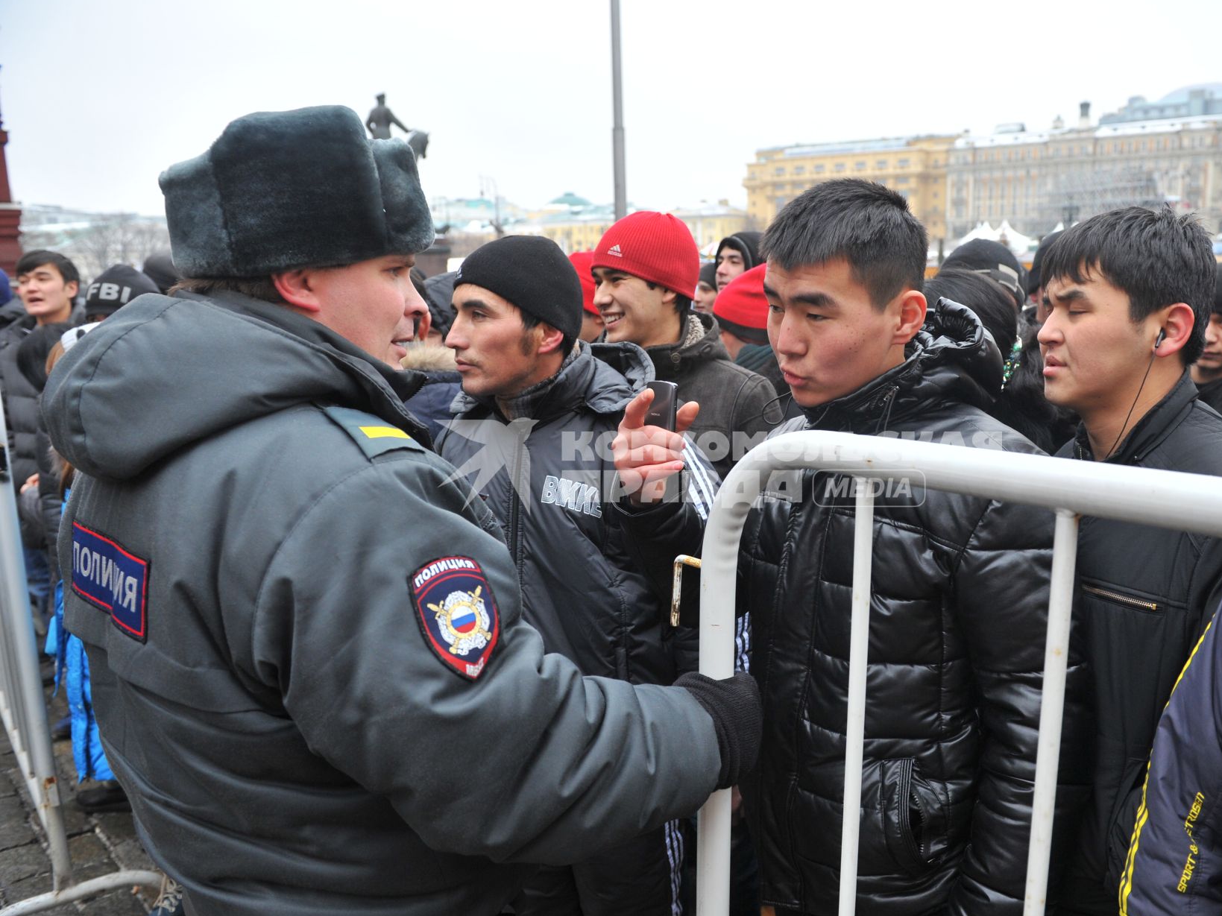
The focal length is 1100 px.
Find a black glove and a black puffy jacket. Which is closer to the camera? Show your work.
Black glove: pixel (729, 720), depth ≈ 110.6 cm
Black puffy jacket: pixel (915, 665), depth ≈ 127.9 cm
Comparison: 110.6 < 127.9
Closer to the camera: black glove
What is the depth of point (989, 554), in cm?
121.7
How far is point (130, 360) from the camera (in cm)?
97.5
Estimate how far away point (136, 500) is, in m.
1.023
